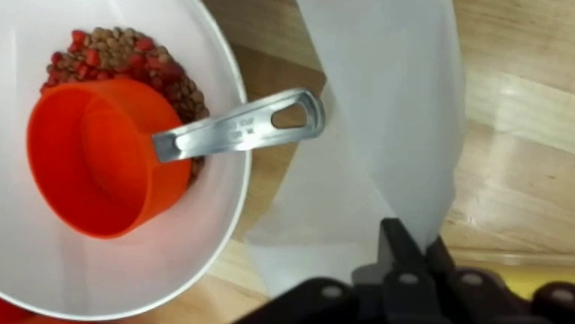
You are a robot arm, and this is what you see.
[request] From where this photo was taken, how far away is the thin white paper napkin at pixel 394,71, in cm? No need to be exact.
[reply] about 17 cm
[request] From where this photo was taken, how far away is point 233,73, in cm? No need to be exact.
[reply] about 22 cm
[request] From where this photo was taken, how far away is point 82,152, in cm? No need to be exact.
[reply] about 30 cm
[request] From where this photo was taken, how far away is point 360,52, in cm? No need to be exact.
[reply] about 17 cm
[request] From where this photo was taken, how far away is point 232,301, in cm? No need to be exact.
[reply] about 32 cm
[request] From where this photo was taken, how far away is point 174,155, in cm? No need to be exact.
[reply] about 23 cm
